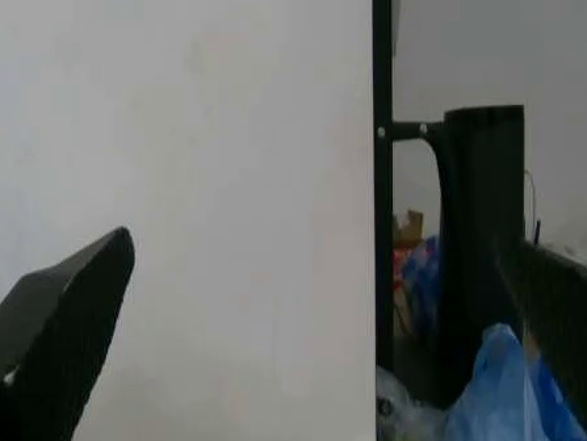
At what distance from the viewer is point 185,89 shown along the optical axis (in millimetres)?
464

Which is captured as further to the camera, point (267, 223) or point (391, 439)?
point (391, 439)

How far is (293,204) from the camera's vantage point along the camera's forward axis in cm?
49.1

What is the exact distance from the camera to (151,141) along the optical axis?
460 mm

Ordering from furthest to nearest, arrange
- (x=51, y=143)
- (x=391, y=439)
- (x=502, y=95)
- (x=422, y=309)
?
(x=502, y=95)
(x=422, y=309)
(x=391, y=439)
(x=51, y=143)

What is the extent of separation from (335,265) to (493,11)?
205.9 cm

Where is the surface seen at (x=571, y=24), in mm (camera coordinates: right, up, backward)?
(1368, 725, -2198)

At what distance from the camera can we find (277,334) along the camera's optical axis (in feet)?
1.616

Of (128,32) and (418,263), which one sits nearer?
(128,32)

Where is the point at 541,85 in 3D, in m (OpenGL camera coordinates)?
(1.228, 0.500, -2.204)

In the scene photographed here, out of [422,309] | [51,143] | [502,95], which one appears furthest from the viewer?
[502,95]

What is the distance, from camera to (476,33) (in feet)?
7.078

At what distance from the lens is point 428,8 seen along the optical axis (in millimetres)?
2125

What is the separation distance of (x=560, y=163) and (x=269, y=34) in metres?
2.202

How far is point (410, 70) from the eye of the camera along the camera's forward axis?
2141 millimetres

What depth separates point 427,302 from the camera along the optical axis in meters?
1.499

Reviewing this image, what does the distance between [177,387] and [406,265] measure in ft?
4.718

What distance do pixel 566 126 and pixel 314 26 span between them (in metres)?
2.201

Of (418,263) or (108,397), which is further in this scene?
(418,263)

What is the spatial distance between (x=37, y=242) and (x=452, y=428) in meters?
0.614

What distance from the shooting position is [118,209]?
0.457m

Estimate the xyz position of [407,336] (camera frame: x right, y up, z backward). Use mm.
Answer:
(376, -290, -1440)

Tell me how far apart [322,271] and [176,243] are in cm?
16.8
